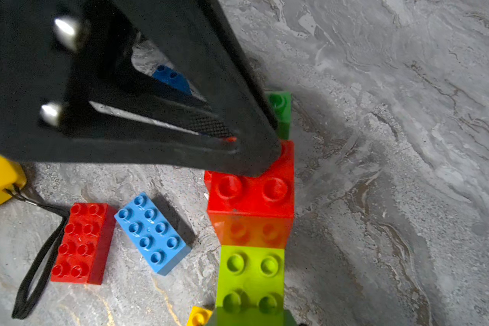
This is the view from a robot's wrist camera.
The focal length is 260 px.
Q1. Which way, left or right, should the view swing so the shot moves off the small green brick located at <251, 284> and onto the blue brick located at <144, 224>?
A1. left

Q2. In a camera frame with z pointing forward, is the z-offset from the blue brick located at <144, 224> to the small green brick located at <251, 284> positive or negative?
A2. negative

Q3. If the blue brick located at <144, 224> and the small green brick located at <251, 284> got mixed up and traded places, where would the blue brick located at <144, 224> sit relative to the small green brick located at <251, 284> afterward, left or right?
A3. right

